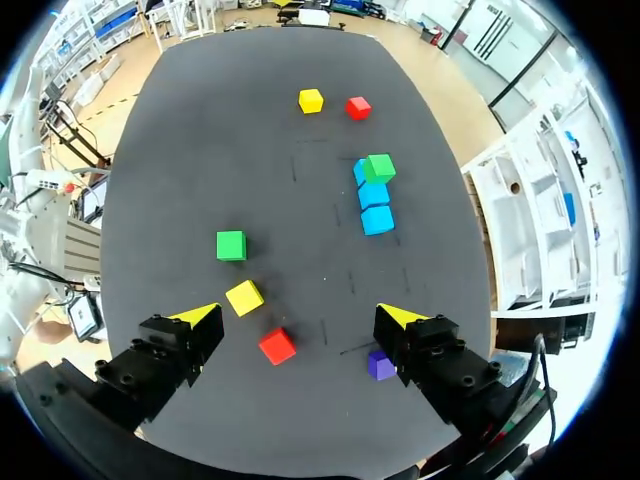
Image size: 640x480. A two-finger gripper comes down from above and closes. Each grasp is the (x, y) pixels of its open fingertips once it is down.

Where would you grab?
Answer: [[285, 100], [334, 110]]

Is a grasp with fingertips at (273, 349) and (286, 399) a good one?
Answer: No

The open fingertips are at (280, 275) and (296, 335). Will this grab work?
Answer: No

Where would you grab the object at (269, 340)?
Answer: [[260, 353], [295, 332]]

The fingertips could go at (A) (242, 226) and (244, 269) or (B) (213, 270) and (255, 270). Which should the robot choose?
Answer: A

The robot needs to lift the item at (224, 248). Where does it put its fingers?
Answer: [[213, 248], [254, 248]]

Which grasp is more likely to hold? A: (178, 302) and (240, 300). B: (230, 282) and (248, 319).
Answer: B

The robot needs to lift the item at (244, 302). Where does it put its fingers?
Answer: [[228, 307], [266, 286]]

